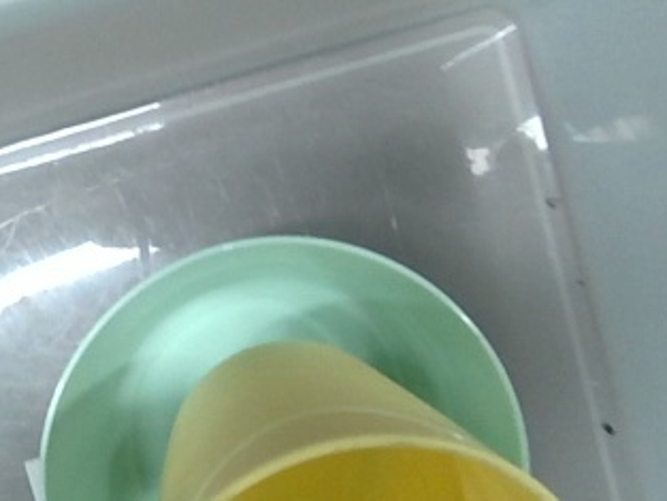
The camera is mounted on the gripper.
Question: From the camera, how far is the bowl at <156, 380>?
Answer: 23.3 cm

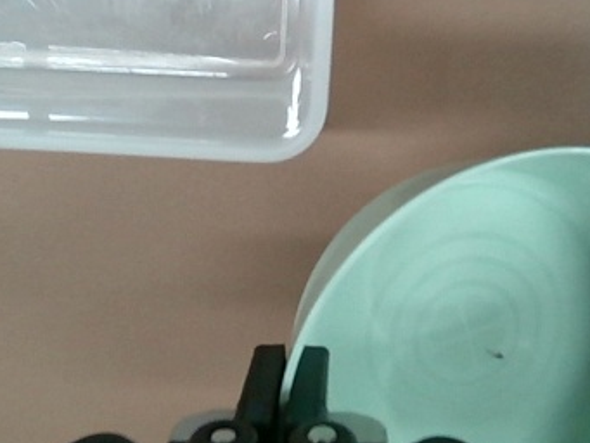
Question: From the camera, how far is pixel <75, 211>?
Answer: 28.1 cm

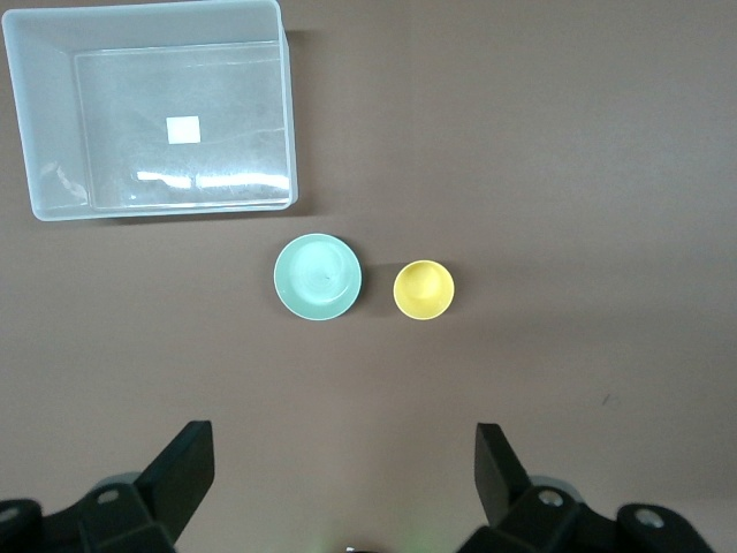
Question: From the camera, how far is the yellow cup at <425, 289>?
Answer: 63.2 cm

